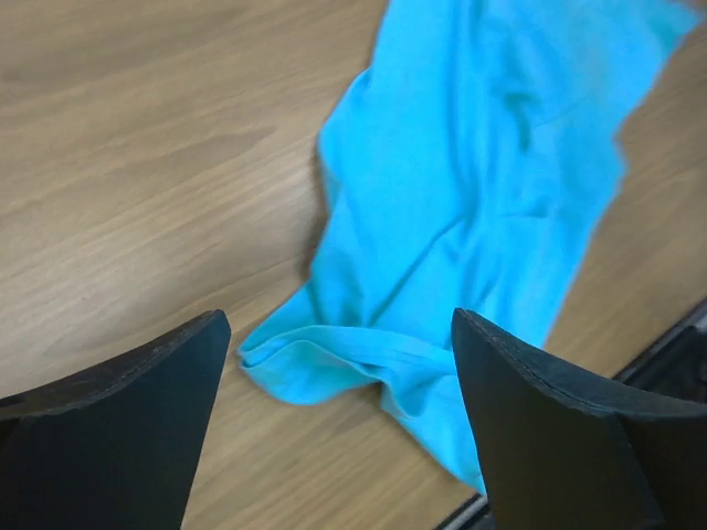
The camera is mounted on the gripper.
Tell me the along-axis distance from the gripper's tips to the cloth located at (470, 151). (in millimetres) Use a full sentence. Moving straight along its axis, the tool tip reaches the level of the cloth after 203 mm.
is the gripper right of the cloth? no
